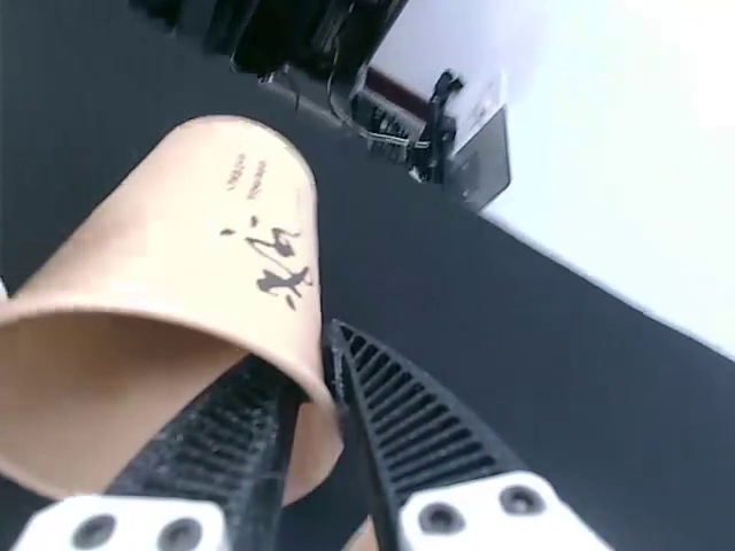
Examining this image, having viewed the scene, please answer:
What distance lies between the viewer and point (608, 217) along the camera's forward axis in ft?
3.093

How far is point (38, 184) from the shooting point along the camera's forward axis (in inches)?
8.08

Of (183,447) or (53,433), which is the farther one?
(53,433)

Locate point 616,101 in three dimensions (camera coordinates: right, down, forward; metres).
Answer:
(0.496, -0.326, 1.021)

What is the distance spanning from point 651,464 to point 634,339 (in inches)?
3.39

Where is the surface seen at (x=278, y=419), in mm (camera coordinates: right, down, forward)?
(-16, 29, 101)

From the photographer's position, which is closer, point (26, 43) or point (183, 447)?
point (183, 447)

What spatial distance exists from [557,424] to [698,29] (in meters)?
0.915

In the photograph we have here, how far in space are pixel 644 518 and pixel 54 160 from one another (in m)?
0.327

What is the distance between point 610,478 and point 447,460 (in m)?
0.227

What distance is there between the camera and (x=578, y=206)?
1011mm

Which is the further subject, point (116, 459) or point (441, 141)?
point (441, 141)

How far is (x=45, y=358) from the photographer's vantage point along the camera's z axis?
0.136m

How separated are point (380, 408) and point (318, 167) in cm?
20.5

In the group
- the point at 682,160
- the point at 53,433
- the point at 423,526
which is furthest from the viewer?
the point at 682,160

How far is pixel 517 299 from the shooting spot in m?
0.314

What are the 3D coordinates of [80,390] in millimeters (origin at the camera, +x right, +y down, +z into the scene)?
(-76, 33, 142)

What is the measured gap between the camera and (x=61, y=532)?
7.2 cm

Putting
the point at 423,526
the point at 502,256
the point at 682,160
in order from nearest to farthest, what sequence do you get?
the point at 423,526, the point at 502,256, the point at 682,160

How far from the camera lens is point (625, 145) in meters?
0.968

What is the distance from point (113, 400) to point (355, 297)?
0.422 ft

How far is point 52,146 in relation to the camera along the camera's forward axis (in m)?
0.217

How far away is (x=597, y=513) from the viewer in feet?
0.841
